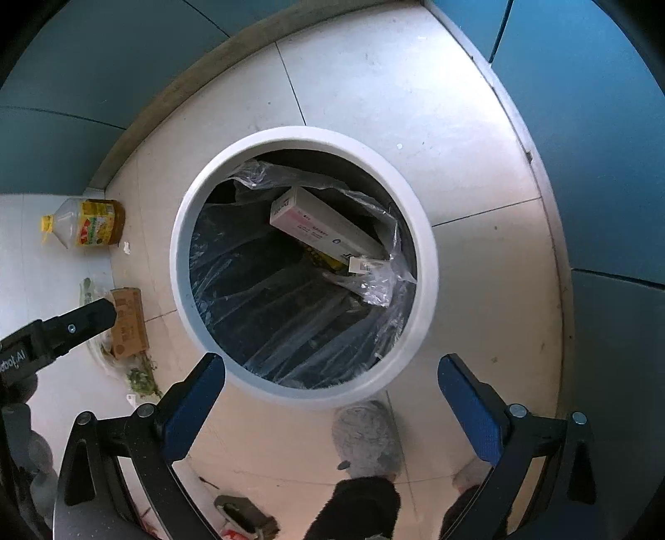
Operator: What depth does the camera see the white round bin near (305, 391) at?
Robot: 8.0 inches
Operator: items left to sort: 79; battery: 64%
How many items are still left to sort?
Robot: There are 79 items left to sort.
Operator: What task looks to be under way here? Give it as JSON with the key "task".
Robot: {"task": "putting trash into a bin"}
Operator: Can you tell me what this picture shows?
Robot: An overhead view past two open gripper jaws shows a round bin lined with a plastic bag on a tiled floor, with blue cabinets around it, a bottle of yellow liquid to the left and someone's feet below.
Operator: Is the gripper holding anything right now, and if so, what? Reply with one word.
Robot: Nothing
